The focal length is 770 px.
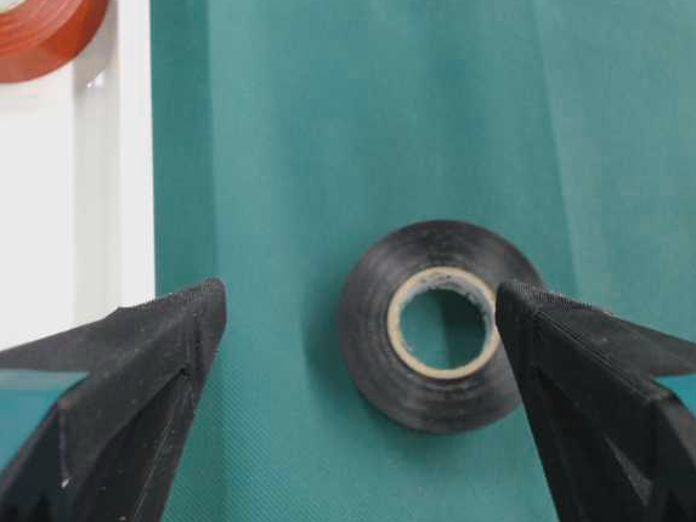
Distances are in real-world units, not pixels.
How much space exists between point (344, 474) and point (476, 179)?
117mm

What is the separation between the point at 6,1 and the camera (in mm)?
314

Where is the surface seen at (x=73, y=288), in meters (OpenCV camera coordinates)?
(-0.099, 0.010, 0.278)

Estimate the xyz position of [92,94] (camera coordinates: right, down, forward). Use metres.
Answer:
(-0.100, -0.065, 0.301)

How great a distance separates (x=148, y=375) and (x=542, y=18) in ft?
0.799

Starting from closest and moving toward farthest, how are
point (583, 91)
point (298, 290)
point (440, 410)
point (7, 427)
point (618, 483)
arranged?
1. point (7, 427)
2. point (618, 483)
3. point (440, 410)
4. point (298, 290)
5. point (583, 91)

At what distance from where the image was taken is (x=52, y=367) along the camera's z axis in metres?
0.105

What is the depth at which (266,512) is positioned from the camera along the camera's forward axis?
0.254 meters

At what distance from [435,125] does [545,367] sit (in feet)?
0.570

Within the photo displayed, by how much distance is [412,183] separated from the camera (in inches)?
11.33

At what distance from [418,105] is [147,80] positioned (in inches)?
4.01

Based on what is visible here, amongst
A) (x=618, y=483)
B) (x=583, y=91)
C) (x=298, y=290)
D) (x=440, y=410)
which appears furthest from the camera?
(x=583, y=91)

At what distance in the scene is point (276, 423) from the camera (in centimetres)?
26.3

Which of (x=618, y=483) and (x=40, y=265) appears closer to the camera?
(x=618, y=483)

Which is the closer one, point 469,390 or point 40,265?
point 469,390

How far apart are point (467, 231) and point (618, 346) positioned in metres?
0.148

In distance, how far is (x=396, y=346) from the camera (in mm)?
251

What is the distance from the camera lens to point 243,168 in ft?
0.954

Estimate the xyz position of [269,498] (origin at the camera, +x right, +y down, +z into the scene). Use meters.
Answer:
(-0.026, 0.079, 0.255)

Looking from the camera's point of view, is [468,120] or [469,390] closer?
[469,390]

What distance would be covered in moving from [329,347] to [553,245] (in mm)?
88

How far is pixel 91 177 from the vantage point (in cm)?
29.0

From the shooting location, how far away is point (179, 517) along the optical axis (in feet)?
0.833
